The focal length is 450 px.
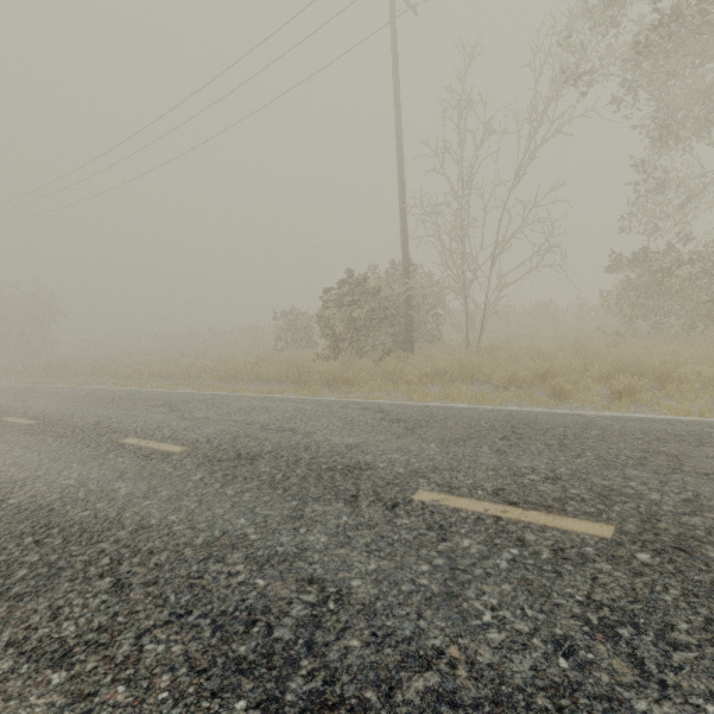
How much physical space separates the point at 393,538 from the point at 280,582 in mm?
803

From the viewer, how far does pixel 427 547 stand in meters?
2.92

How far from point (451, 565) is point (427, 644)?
2.14 feet

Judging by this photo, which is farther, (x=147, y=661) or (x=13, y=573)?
(x=13, y=573)

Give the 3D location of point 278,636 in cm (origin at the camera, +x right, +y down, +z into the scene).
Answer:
(-40, 144, 230)

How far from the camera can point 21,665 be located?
2366 millimetres

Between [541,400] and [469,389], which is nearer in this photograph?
[541,400]

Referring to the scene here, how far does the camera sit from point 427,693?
1837 millimetres

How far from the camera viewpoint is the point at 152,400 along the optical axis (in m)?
10.6

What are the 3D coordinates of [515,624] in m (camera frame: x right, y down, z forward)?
(0.78, 1.32, 2.14)

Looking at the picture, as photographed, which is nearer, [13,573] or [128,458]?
[13,573]

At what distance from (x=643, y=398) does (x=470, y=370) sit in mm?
3962

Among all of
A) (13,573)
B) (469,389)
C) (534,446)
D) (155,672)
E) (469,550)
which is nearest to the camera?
(155,672)

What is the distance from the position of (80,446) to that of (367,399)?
4.74m

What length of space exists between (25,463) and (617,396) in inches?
346

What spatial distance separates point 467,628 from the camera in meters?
2.16

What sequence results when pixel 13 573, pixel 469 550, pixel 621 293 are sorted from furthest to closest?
1. pixel 621 293
2. pixel 13 573
3. pixel 469 550

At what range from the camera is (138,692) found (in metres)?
2.08

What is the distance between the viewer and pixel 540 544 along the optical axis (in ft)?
9.14

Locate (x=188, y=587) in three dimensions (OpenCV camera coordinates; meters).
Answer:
(-1.04, 1.44, 2.83)

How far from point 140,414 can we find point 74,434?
1.32 m

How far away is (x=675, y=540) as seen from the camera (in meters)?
2.65
